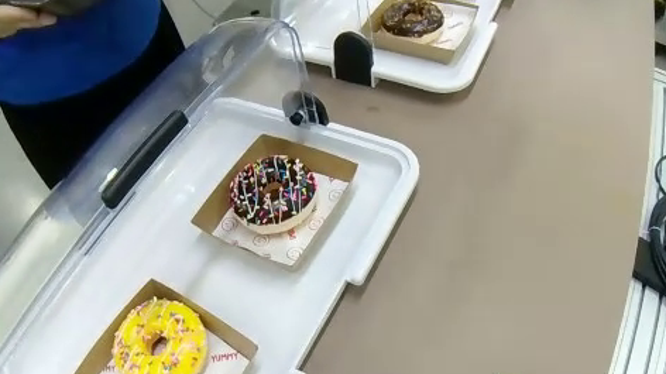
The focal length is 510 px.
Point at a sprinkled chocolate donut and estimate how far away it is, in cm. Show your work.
Pixel: (274, 191)
Edge pixels: (233, 211), (314, 177)
Apparent size = √((314 − 233)² + (211 − 177)²) = 88 px
Physical size ≈ 9.2 cm
Distance = focal length × physical size ÷ apparent size = 510 × 9.2 ÷ 88 = 53.3 cm
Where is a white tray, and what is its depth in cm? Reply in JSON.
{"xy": [278, 306], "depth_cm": 49.5}
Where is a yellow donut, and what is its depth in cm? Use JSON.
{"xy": [161, 371], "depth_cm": 43.4}
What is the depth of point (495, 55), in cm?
67.8
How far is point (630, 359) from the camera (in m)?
0.57
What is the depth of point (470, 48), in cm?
66.0
